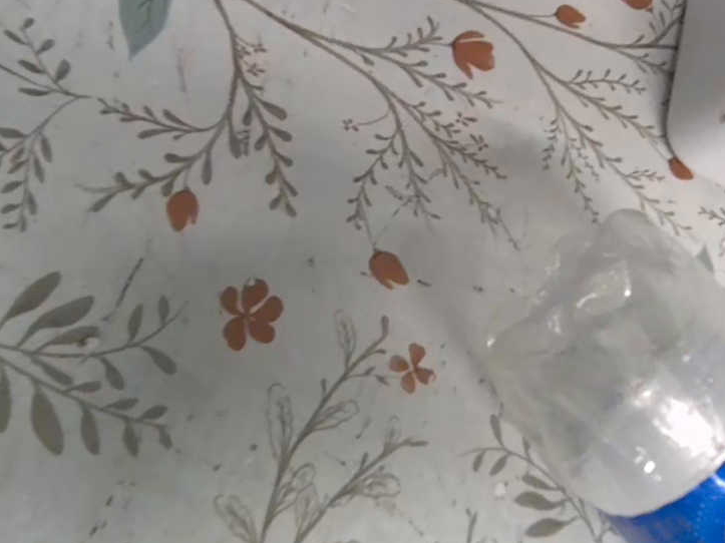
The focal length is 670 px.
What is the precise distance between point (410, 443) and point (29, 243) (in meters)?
0.106

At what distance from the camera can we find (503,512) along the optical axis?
7.16 inches

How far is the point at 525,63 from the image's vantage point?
0.709 ft

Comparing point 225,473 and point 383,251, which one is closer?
point 225,473

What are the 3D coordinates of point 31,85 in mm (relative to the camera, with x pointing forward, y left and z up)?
(177, 84, 45)

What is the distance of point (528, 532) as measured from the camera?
182 millimetres

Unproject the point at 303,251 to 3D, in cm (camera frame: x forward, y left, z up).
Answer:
(18.4, 1.5, 0.5)

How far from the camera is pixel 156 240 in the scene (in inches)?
6.92

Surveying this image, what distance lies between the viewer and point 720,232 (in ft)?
0.722

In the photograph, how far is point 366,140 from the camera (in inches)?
7.70

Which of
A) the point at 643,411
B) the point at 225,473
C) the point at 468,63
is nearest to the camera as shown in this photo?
the point at 643,411

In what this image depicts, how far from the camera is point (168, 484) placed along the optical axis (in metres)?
0.164

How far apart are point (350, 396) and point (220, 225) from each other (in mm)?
54

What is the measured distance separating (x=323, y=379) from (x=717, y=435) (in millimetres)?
93

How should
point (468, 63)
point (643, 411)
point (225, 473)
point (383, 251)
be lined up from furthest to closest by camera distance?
1. point (468, 63)
2. point (383, 251)
3. point (225, 473)
4. point (643, 411)

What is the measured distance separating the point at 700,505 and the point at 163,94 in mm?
160

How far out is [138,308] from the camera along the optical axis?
171mm

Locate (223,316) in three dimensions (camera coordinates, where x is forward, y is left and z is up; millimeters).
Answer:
(176, 35, -10)

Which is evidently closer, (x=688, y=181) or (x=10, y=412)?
(x=10, y=412)

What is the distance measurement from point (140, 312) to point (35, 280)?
2.5 centimetres

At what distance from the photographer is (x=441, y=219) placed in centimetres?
19.6

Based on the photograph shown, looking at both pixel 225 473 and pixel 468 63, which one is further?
pixel 468 63

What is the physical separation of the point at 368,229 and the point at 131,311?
0.065 metres
